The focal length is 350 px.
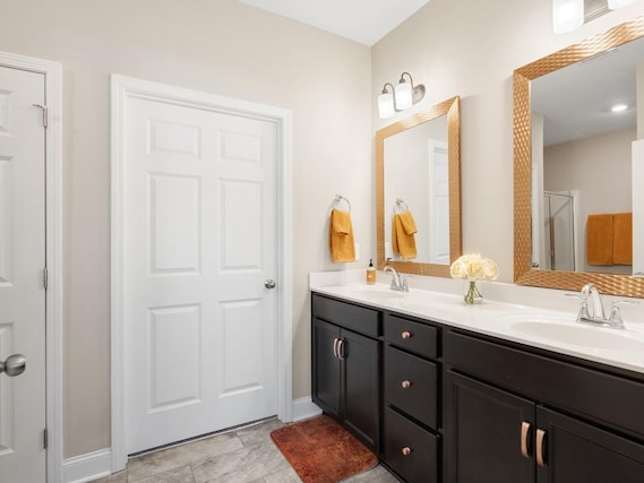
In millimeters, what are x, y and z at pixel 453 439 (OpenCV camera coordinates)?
(522, 787, 1393)

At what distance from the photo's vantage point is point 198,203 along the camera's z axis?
2.14m

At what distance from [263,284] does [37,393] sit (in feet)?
4.09

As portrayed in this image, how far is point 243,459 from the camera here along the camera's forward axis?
1935 mm

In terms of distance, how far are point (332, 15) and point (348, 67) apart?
372mm

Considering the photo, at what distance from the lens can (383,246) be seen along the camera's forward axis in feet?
8.57

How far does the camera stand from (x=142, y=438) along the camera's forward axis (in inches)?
78.6

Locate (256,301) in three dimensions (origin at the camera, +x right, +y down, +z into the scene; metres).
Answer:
(-0.43, 0.40, 2.33)

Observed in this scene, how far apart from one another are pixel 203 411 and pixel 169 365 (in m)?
0.37

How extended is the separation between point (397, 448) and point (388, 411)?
166mm

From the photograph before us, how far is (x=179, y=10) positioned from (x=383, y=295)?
2086 mm

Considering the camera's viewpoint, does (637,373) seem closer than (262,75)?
Yes

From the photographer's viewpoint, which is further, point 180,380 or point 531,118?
point 180,380

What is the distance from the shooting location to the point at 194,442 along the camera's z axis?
6.89ft

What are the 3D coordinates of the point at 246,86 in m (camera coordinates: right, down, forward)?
(-0.48, -0.99, 2.25)

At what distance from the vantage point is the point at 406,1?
7.35 ft

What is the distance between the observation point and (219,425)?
86.9 inches

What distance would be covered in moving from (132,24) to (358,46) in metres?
1.54

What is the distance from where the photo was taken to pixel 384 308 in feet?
5.79

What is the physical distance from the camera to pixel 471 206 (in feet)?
6.56

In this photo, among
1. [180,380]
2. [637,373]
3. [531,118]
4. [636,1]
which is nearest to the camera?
[637,373]

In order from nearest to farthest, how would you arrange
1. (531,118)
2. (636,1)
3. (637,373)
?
(637,373) → (636,1) → (531,118)
